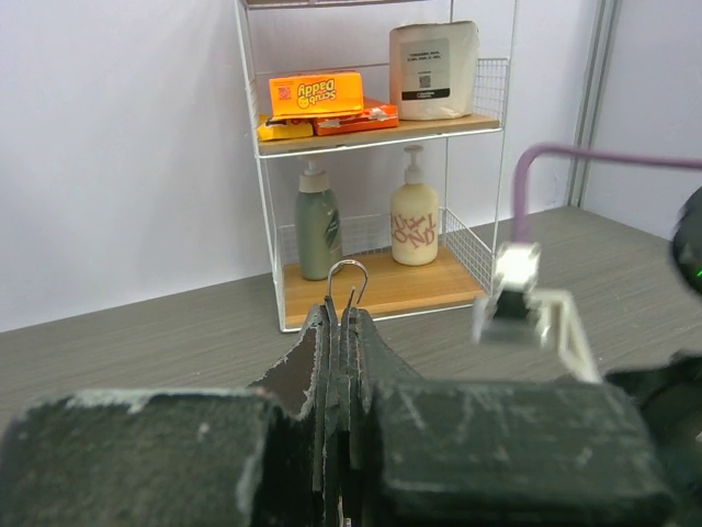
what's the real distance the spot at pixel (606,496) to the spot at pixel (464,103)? 0.573 meters
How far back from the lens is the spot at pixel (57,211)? 0.615 meters
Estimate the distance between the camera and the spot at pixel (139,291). 0.702 meters
